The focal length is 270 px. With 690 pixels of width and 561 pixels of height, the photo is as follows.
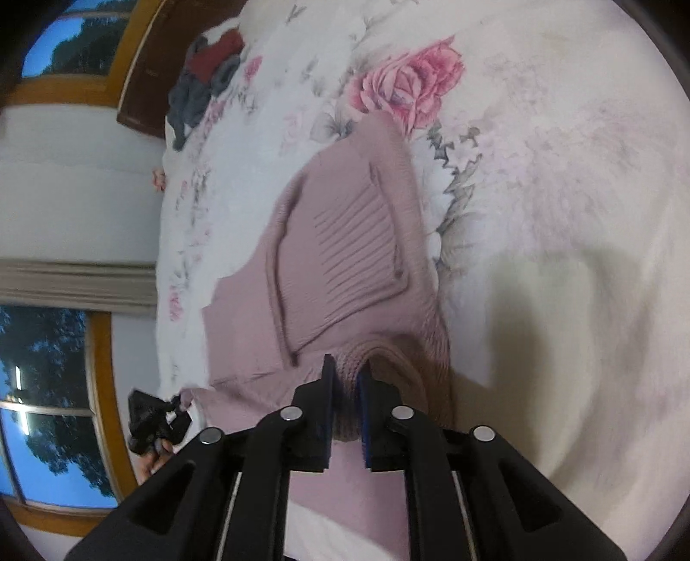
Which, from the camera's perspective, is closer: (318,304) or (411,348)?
(411,348)

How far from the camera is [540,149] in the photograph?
0.089 meters

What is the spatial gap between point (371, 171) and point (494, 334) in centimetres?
12.8

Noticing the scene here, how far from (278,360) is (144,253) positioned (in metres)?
1.696

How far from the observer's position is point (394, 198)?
0.496 ft

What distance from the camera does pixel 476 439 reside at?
62 mm

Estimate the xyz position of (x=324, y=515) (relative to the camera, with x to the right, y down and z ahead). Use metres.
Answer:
(-0.020, 0.220, 0.192)

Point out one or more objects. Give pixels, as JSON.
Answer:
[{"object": "bedspread", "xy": [560, 172]}, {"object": "wood-framed window", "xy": [51, 388]}, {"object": "dark wooden headboard", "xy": [142, 73]}]

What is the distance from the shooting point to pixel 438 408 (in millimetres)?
125

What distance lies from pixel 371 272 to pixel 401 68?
0.165 meters

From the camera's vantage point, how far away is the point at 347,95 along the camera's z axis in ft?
0.640

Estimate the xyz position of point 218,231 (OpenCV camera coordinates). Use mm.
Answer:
(-248, -121, 465)

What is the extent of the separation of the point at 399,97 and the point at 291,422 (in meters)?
0.207

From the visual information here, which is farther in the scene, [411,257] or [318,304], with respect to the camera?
[318,304]

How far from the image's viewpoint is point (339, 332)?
0.608ft

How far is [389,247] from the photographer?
0.151 meters

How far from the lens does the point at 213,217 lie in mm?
498

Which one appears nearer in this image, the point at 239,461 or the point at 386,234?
the point at 239,461
